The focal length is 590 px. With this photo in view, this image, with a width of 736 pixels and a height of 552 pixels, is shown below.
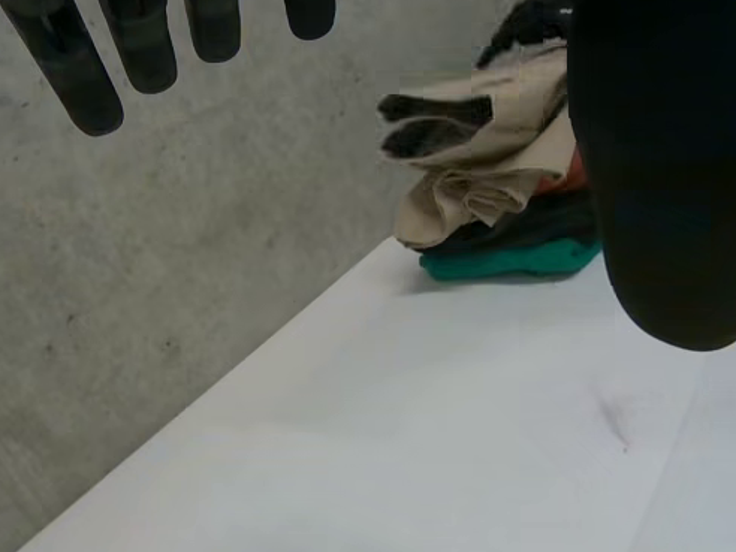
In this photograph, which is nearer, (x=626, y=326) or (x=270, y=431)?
(x=626, y=326)

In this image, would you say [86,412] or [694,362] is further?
[86,412]

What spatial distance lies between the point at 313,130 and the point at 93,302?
413 mm

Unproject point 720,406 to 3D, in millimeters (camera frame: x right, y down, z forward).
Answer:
(196, 72, 340)

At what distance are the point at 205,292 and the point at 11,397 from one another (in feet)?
0.816

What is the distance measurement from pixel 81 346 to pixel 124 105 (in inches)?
11.42

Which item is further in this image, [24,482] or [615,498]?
[24,482]

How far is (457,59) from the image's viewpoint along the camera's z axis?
114.2cm

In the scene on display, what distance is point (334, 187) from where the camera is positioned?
0.900 m

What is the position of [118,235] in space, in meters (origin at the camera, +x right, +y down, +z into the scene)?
(-0.292, -0.047, 0.669)

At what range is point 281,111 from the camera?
0.845 meters

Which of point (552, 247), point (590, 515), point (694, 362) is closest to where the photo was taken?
point (590, 515)

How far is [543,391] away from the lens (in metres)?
0.419

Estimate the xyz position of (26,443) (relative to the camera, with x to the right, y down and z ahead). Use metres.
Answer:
(-0.355, 0.174, 0.586)

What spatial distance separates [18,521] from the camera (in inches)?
22.66

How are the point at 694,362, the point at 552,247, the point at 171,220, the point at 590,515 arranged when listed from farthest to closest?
1. the point at 171,220
2. the point at 552,247
3. the point at 694,362
4. the point at 590,515

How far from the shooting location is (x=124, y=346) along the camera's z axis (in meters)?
0.664

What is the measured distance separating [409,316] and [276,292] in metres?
0.248

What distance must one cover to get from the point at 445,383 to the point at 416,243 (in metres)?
0.206

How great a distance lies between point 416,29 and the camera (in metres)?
1.066

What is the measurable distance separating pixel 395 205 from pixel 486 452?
25.44 inches

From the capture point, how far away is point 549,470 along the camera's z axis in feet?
1.153

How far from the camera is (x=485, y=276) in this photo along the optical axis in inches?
24.80
